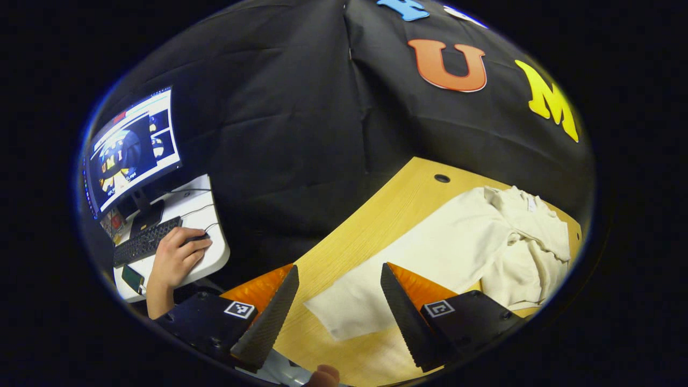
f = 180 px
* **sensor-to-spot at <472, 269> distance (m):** 0.193
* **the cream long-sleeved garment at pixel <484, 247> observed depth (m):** 0.212
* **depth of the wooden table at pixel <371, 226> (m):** 0.321
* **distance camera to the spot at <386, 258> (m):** 0.252
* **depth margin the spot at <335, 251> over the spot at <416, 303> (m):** 0.197
